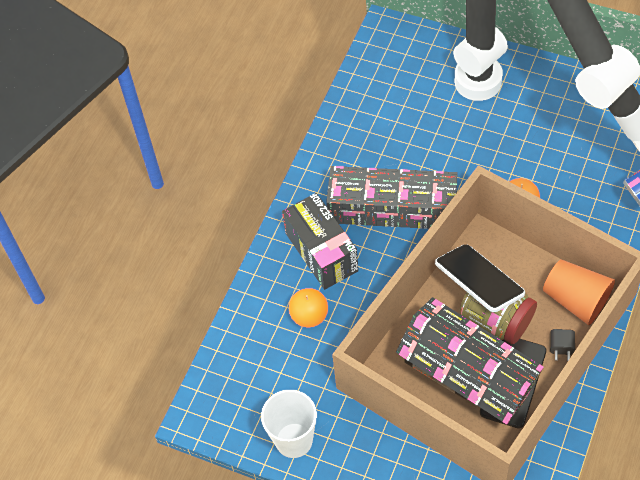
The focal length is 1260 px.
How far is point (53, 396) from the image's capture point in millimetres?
2634

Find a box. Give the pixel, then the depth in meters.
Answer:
(389, 196), 2.040 meters

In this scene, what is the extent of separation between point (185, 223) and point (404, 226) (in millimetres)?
875

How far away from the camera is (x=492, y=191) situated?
2004mm

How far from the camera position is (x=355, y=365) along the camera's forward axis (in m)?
1.828

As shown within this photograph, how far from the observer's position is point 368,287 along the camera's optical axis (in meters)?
2.030

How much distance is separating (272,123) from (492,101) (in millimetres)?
864

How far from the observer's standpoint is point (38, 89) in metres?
2.470

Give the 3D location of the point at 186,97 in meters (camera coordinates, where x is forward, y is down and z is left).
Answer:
(3.020, -0.342, 0.320)

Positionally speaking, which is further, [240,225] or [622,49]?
[240,225]

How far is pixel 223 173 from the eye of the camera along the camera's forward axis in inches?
114.13

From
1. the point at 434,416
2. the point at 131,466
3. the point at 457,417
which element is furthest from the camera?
the point at 131,466

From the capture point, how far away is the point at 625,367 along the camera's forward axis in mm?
2588

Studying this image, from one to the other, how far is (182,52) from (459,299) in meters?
1.343

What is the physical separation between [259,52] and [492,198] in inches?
47.43

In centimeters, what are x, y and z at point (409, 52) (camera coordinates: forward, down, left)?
(227.4, -33.9, -16.2)

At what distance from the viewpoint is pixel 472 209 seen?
2.049 metres

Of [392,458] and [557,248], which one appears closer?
[392,458]
